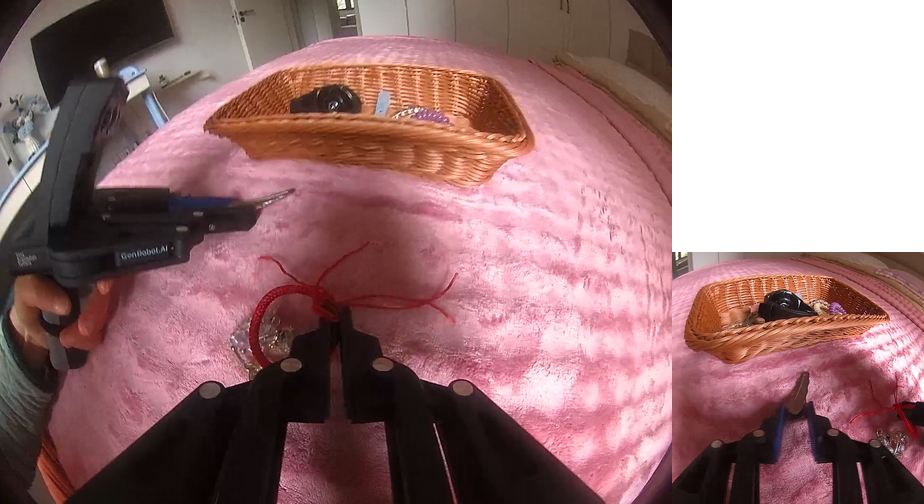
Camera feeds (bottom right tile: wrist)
| the wicker basket near [743, 343] observed depth | 9.7 cm. |
| the point at [735, 290] z distance from camera | 19.8 cm. |
| the silver hair clip near [799, 391] distance from lens | 13.5 cm. |
| estimated depth of the point at [795, 432] | 11.5 cm. |
| the point at [734, 410]/the point at [823, 378] farther from lens | The point at [823, 378]. |
| the point at [831, 407] distance from lens | 13.4 cm. |
| measured distance the silver hair clip near [799, 391] to the wicker basket near [743, 343] | 6.9 cm. |
